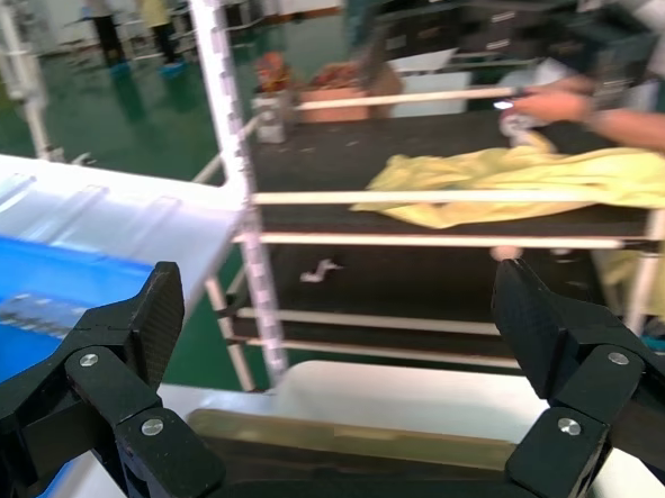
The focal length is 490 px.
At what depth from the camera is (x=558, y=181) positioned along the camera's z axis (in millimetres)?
1061

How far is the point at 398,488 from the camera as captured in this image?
0.232 feet

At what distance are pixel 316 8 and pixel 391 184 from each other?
5.420 meters

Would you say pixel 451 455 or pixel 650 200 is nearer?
pixel 451 455

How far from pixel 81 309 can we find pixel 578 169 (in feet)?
3.300

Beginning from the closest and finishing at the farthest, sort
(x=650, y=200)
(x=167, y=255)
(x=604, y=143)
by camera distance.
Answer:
(x=167, y=255) < (x=650, y=200) < (x=604, y=143)

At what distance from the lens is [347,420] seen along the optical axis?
0.693 m

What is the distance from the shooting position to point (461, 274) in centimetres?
148.0

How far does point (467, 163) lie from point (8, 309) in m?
1.096

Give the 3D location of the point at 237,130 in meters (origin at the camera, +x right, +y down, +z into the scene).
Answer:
(-0.117, -0.145, 0.598)

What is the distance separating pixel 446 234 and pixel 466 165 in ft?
0.918

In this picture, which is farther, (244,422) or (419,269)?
(419,269)

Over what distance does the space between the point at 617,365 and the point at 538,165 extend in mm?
1109

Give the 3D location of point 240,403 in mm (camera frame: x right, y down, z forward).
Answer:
(-144, 240, 754)

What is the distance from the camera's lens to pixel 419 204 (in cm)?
110.3

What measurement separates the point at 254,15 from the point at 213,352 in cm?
514.4

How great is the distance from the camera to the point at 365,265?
1530mm

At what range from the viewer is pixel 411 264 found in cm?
153.0

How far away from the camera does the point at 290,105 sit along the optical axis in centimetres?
163.8

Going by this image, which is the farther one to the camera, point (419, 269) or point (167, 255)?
point (419, 269)

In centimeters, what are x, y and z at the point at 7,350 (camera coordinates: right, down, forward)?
(-29.6, 9.2, 42.8)

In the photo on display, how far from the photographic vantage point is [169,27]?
5061mm

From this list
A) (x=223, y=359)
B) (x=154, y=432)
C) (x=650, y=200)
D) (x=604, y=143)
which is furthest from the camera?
(x=223, y=359)
